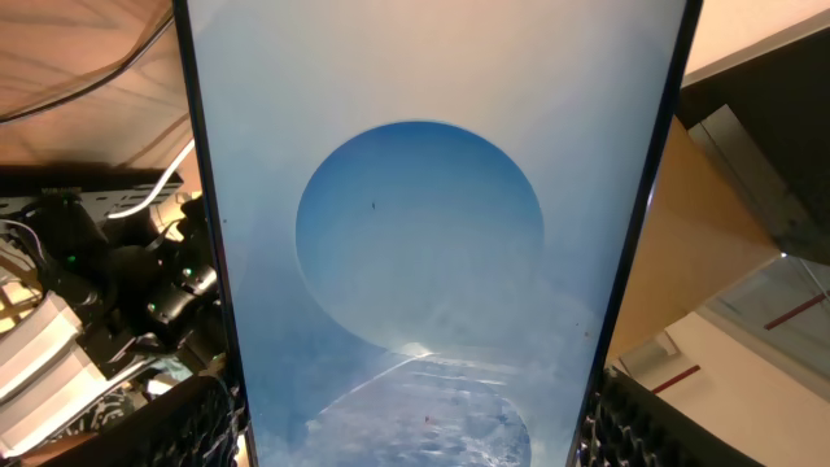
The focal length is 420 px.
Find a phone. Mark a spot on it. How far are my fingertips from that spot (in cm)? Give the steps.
Where the fingertips would meet: at (414, 383), depth ≈ 9.5 cm
Phone: at (431, 134), depth ≈ 7.3 cm
Ahead = object depth - fingertip depth = 7.3 - 9.5 = -2.2 cm
Right of the fingertips ≈ 0.3 cm
Down from the fingertips ≈ -5.1 cm
Total distance = √(ahead² + right² + down²) = √((-2.2)² + 0.3² + (-5.1)²) = 5.6 cm
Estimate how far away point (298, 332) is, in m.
0.088
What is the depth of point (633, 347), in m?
0.886
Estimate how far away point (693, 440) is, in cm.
6.4
